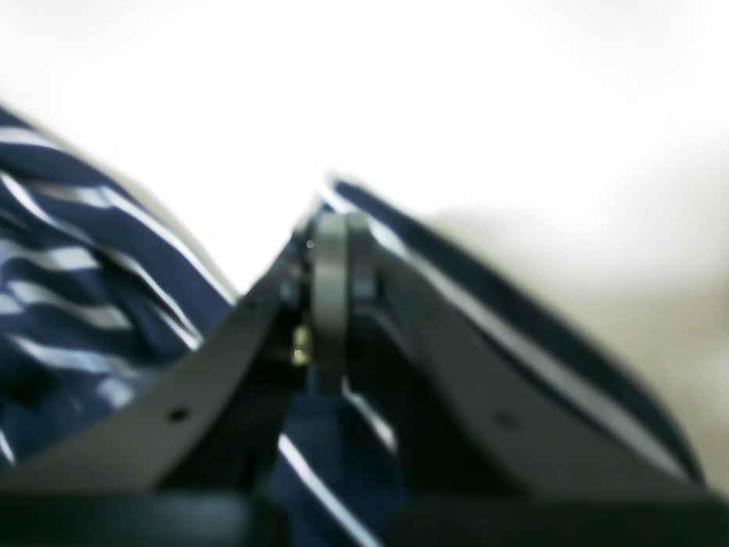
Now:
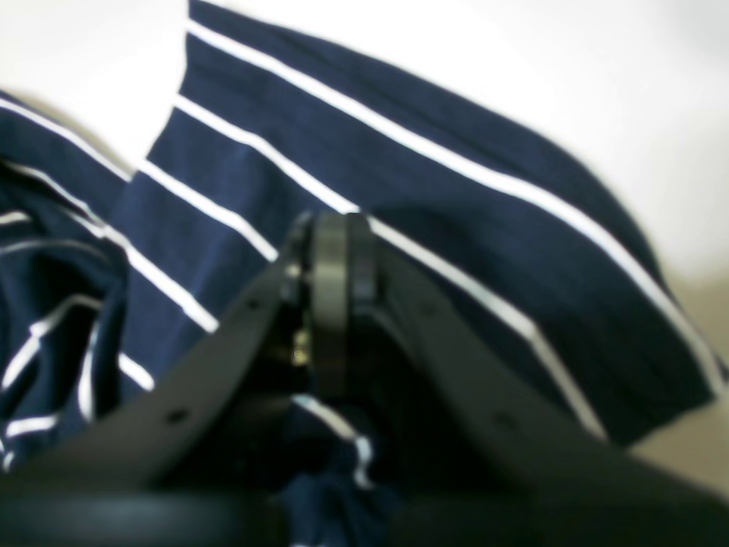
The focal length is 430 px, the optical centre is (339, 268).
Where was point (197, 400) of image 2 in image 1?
on the gripper
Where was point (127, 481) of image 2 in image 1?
on the gripper
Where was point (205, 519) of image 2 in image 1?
on the gripper
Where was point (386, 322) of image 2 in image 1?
on the gripper
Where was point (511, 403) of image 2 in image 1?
on the gripper
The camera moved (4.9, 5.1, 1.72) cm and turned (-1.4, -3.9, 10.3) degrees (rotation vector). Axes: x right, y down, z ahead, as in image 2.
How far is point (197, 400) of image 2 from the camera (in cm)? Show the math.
Same point in image 1: it moves with the camera, so can't triangulate
Depth ≈ 6.1 cm
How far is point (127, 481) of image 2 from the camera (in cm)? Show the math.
Same point in image 1: it moves with the camera, so can't triangulate
Depth ≈ 4.7 cm
